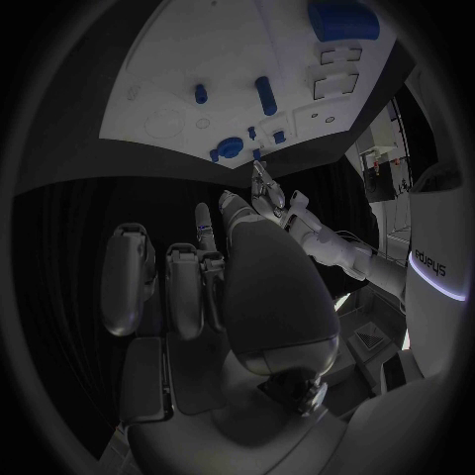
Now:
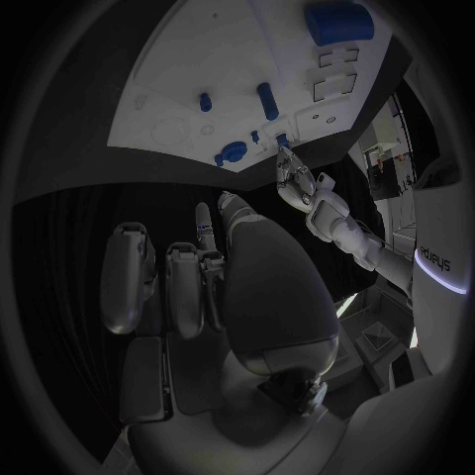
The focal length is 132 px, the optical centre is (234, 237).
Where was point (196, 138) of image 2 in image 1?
[191, 131]
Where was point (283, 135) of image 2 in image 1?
[281, 132]
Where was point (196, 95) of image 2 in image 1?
[191, 86]
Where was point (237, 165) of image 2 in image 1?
[232, 161]
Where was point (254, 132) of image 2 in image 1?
[251, 128]
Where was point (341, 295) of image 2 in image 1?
[334, 294]
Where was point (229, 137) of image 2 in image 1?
[225, 131]
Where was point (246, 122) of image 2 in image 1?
[243, 117]
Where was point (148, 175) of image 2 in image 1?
[142, 169]
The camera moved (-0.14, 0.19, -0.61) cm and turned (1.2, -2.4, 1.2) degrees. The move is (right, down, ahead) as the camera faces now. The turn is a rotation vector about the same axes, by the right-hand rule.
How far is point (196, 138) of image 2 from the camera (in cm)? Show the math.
In image 1: (191, 131)
Lens distortion: too large to triangulate
Depth by eye ~ 21.1 cm
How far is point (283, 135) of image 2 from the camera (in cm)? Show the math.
In image 1: (281, 132)
Lens distortion: too large to triangulate
Depth by eye ~ 25.1 cm
